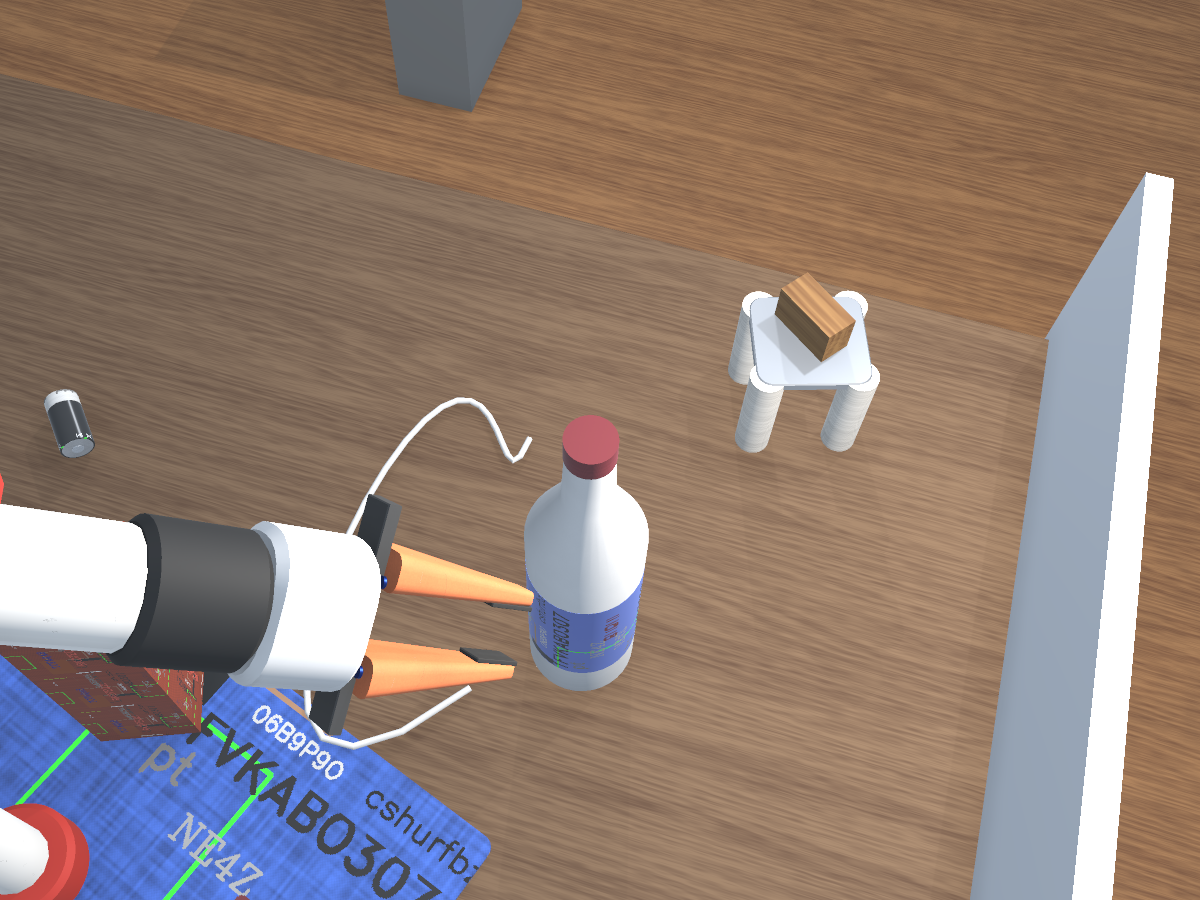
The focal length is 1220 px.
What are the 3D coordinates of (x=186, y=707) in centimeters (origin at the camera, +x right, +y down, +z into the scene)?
(-28.1, 17.5, 82.9)

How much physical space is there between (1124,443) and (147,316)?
0.770 metres

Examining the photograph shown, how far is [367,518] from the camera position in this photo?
0.460 m

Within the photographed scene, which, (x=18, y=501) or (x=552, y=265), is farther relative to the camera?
(x=552, y=265)

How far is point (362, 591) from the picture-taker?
1.425ft

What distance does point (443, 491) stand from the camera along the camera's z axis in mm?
963

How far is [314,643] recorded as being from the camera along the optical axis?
0.426m

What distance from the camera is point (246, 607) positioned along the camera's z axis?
40.6 cm

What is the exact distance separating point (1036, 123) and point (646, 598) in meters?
1.749

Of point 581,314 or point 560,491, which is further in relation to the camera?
point 581,314

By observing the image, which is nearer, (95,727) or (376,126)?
(95,727)

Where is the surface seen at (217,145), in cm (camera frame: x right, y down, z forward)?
(-35.4, -28.2, 113.2)

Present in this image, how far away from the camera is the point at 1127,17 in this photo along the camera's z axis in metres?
2.455

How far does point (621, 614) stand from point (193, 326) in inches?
19.11

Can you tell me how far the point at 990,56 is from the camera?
238.8 centimetres

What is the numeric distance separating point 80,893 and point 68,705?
0.130 metres

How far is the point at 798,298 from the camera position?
2.984ft
